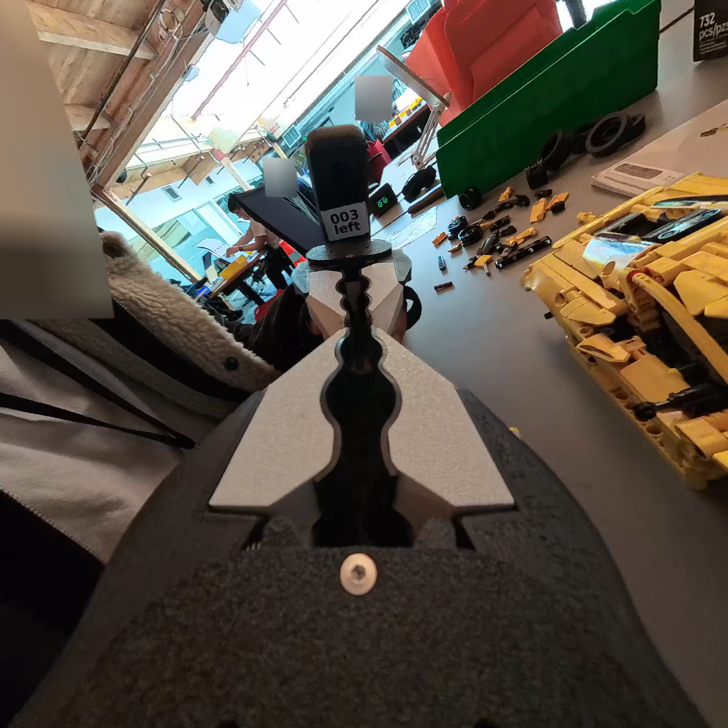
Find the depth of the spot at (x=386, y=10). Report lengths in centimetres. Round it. 437 cm
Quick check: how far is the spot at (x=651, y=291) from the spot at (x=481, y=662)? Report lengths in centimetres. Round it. 16 cm
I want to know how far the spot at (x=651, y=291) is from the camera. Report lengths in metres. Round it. 0.13 m
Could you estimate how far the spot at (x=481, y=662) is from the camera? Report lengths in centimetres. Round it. 4 cm
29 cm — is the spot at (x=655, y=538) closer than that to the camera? Yep
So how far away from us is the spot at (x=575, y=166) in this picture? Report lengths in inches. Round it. 16 in
